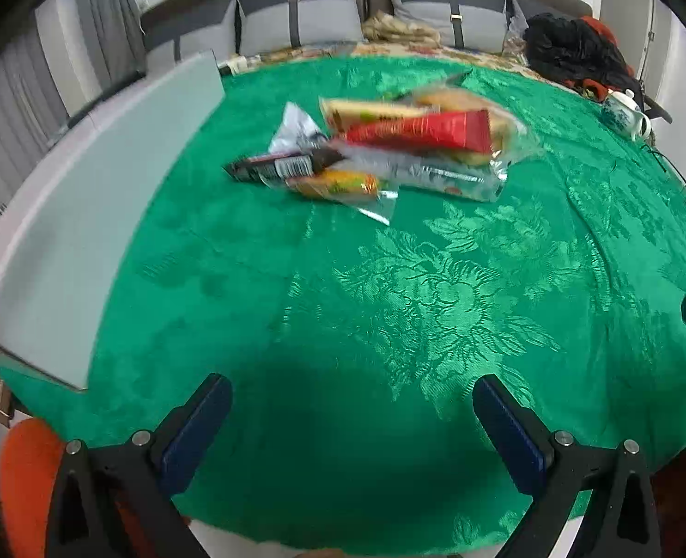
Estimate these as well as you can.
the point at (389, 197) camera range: 18.4cm.
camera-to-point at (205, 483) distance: 10.5cm.
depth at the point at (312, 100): 32.8cm.
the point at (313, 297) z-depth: 16.0cm.
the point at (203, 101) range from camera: 30.9cm.
